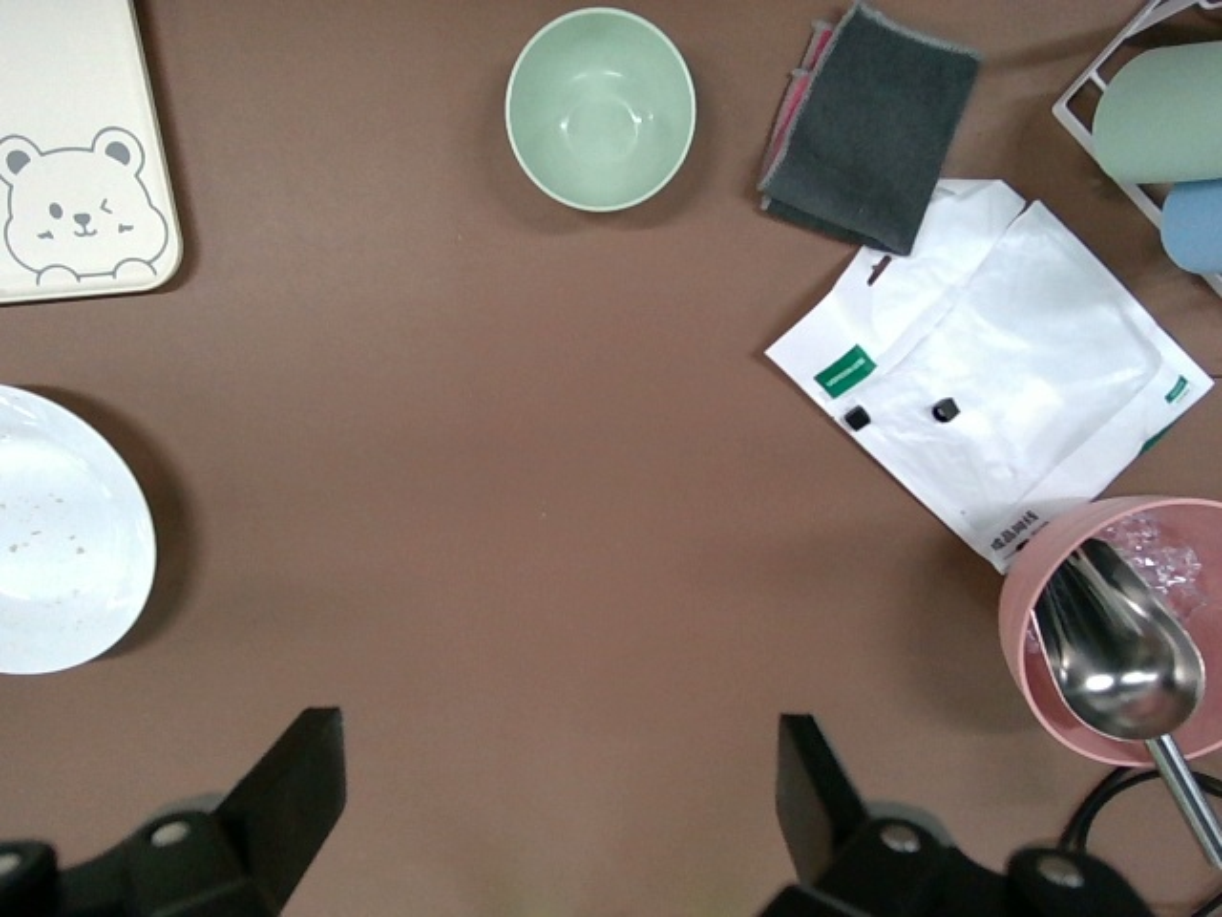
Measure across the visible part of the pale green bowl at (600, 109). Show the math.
Real span ~ 12.0 cm
Edge pixels: (506, 109), (694, 109)
Span in the image = 694 - 506 = 188 px
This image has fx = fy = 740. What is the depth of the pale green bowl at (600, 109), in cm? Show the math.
Depth = focal length * real span / span in the image = 740 * 12.0 / 188 = 47.2 cm
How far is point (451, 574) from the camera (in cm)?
58.7
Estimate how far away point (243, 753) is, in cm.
61.8
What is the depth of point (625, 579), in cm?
59.0
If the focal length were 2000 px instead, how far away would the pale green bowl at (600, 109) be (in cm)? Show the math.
Depth = focal length * real span / span in the image = 2000 * 12.0 / 188 = 127.7 cm
